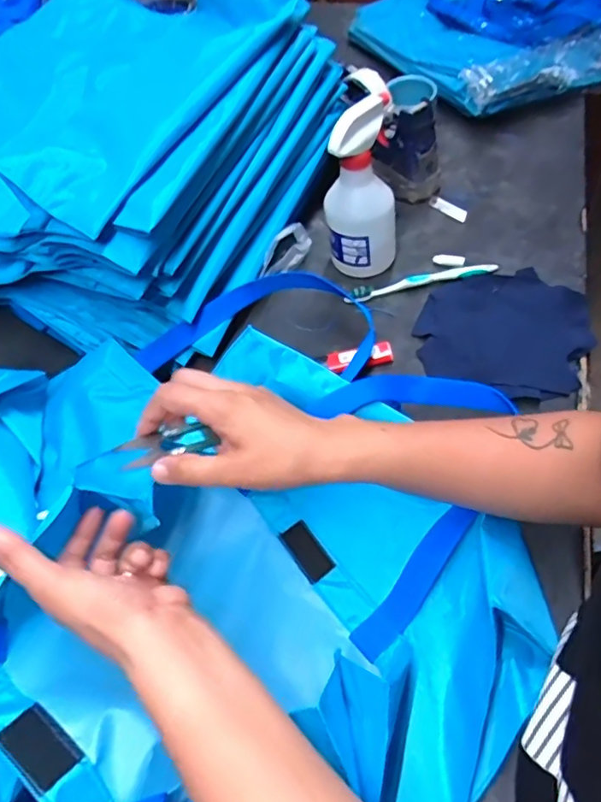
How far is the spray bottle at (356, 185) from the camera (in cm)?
60.3
